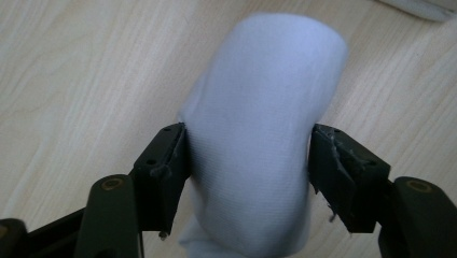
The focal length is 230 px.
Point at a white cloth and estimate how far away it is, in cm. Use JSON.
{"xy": [255, 104], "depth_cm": 8.6}
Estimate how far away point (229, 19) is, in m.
0.128
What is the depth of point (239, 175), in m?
0.087
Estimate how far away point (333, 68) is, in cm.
9.3
